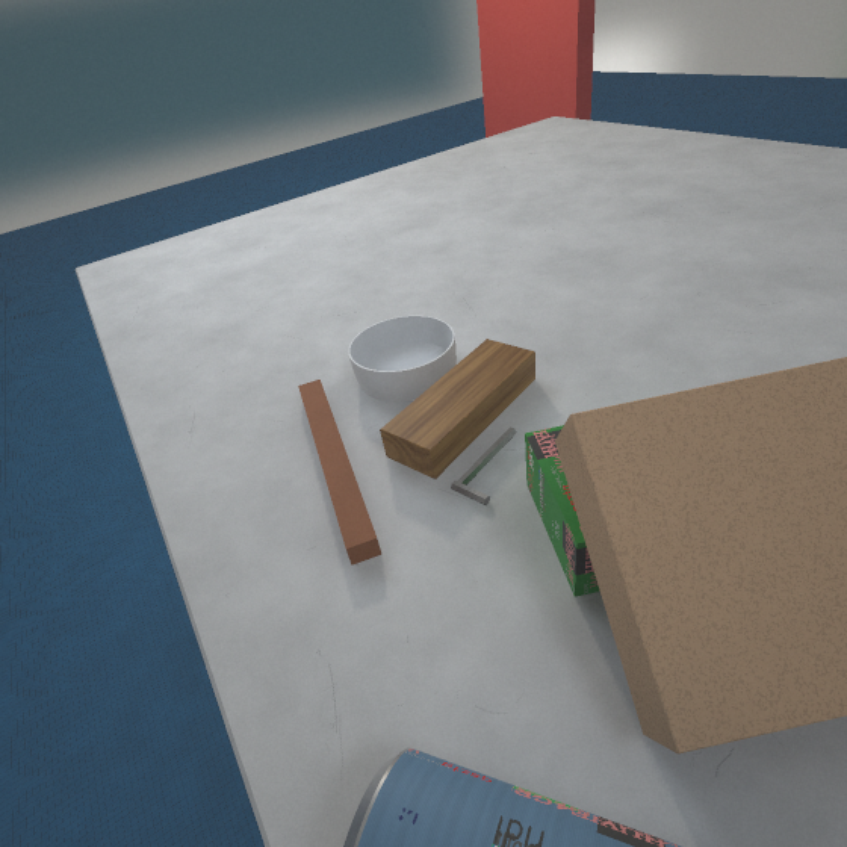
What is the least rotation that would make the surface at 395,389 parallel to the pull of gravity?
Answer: about 5°
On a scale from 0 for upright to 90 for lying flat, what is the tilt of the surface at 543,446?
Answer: about 90°
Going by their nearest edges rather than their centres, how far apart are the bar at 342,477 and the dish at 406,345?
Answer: about 24 millimetres
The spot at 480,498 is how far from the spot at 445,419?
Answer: about 52 millimetres
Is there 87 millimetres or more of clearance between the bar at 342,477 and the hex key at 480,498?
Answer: nope
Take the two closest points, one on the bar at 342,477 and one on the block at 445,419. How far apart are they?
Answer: about 22 millimetres
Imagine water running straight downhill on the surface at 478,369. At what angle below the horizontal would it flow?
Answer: about 0°
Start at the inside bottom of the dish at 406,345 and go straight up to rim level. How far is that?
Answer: about 22 millimetres
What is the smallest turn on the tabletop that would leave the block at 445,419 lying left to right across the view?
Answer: about 51°
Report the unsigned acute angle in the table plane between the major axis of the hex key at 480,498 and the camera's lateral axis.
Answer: about 50°
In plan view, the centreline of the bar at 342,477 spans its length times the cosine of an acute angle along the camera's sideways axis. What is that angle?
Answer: about 71°
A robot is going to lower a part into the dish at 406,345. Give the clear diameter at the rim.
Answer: about 72 millimetres
